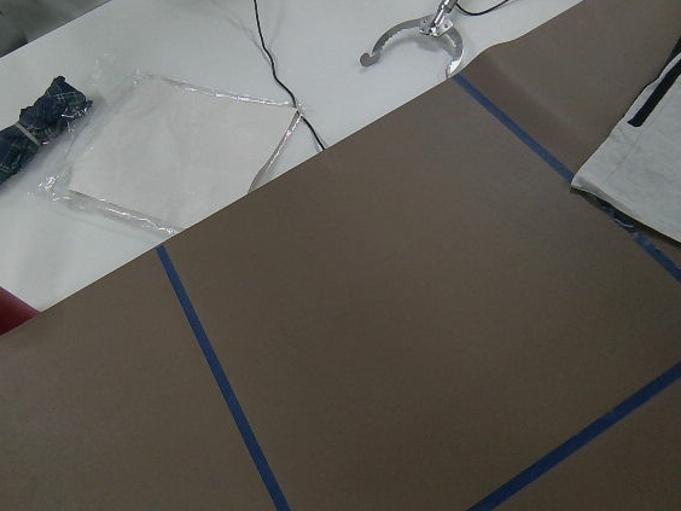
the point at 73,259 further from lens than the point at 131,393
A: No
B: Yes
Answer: B: Yes
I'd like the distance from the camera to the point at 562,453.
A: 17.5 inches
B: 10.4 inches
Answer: A: 17.5 inches
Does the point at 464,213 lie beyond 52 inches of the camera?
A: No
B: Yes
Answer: A: No
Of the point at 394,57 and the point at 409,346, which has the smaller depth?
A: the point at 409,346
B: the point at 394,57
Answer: A: the point at 409,346
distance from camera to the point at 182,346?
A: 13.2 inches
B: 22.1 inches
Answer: B: 22.1 inches
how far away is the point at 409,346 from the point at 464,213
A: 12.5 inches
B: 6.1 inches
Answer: B: 6.1 inches
